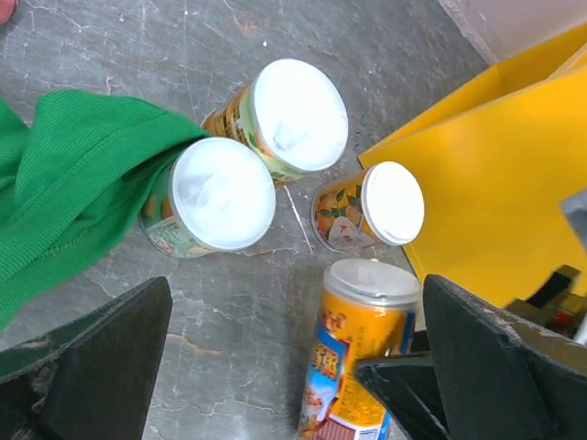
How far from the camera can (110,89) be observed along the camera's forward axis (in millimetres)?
302

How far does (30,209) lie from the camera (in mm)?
227

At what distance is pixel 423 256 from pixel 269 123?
0.783ft

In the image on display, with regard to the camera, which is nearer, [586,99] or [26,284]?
[26,284]

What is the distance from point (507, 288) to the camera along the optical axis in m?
0.388

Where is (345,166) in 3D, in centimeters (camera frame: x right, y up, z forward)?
(4.9, 5.1, 42.3)

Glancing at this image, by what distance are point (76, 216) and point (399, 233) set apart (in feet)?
0.734

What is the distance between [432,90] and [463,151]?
0.211m

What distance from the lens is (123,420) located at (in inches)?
4.33

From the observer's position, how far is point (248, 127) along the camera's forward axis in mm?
277

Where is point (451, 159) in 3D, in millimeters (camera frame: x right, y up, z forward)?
(131, 50, 368)

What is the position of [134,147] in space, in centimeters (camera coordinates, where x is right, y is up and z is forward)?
(-9.0, 4.1, 25.5)

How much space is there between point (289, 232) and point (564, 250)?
0.711 feet

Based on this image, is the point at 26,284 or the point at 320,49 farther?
the point at 320,49

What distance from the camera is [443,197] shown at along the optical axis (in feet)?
1.279

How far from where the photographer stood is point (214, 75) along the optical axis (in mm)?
353

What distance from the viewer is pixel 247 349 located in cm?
32.8

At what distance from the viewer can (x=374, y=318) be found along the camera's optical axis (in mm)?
264

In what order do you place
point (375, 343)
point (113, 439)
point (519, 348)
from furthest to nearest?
point (375, 343) > point (113, 439) > point (519, 348)

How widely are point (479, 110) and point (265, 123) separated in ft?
0.559

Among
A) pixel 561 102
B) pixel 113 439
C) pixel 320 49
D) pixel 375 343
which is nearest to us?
pixel 113 439

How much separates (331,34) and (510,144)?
21.3 centimetres

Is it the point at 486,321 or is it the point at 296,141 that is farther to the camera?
the point at 296,141
